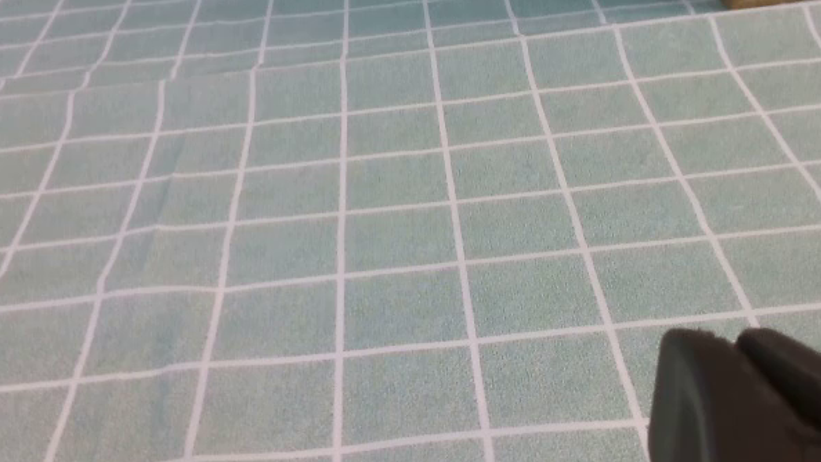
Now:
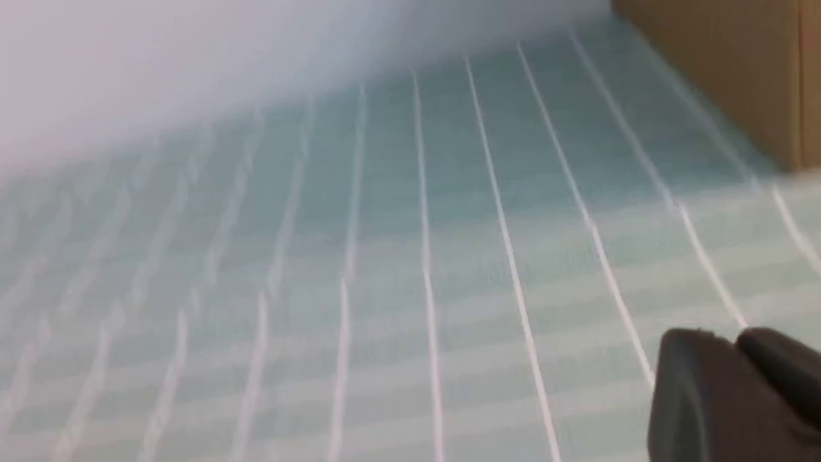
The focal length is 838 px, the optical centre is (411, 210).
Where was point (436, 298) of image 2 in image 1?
[351, 95]
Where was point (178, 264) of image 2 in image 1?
[70, 41]
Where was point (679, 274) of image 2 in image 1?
[605, 91]
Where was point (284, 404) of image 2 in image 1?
[177, 183]
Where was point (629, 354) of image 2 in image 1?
[545, 161]
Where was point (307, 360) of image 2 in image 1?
[206, 144]
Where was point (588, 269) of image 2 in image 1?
[513, 79]
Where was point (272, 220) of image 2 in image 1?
[179, 7]
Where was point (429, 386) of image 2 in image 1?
[335, 177]
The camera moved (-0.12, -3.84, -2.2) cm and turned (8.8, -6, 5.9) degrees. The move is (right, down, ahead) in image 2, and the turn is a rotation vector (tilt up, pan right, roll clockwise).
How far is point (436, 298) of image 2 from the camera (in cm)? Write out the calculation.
Match in image 1: (351, 95)
Lens distortion: small
With the camera's turn undone = (351, 95) rotated by (-8.8, 6, -5.9) degrees = (434, 227)
Disparity in y = 227 - 298 = -71 px
Pixels from centre = 227 - 210 = 17 px
Depth = (focal length · move down - pixels from centre · move ahead) / disparity = (838 · (-3.84) - 17 · (-2.2)) / (-71) = (-3217.92 - (-37.4)) / (-71) = -3180.52 / (-71) = 44.8 cm
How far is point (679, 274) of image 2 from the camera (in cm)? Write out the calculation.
Match in image 1: (605, 91)
Lens distortion: small
With the camera's turn undone = (605, 91) rotated by (-8.8, 6, -5.9) degrees = (690, 195)
Disparity in y = 195 - 274 = -79 px
Pixels from centre = 195 - 210 = -15 px
Depth = (focal length · move down - pixels from centre · move ahead) / disparity = (838 · (-3.84) - (-15) · (-2.2)) / (-79) = (-3217.92 - 33) / (-79) = -3250.92 / (-79) = 41.2 cm
